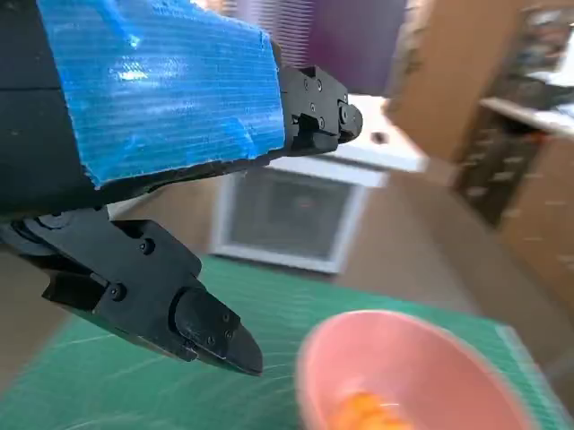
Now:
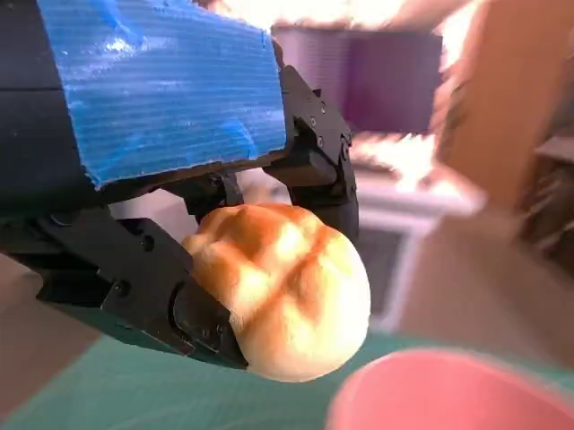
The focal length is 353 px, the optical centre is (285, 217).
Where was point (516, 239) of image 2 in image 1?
[454, 186]
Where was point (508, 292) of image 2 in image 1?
[440, 235]
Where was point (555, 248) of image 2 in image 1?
[484, 196]
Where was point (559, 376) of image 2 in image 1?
[467, 318]
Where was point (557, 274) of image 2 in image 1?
[482, 219]
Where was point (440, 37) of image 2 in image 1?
out of view
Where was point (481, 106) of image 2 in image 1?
[435, 53]
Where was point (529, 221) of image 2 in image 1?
[467, 170]
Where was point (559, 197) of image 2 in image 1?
[493, 150]
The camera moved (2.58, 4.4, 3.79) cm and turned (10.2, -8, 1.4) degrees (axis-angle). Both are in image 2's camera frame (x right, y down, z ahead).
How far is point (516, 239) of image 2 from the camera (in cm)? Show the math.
Same point in image 1: (454, 186)
Lens distortion: small
With the camera's turn undone = (454, 186) rotated by (-10.2, 8, -1.4) degrees = (519, 244)
Parallax in y = 244 - 239 = 5 px, too small to triangulate
Depth by eye: about 310.4 cm
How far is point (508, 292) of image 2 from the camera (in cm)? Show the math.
Same point in image 1: (440, 235)
Lens distortion: small
With the camera's turn undone = (440, 235) rotated by (-10.2, 8, -1.4) degrees = (509, 298)
Parallax in y = 298 - 292 = 6 px, too small to triangulate
Depth by eye: about 215.2 cm
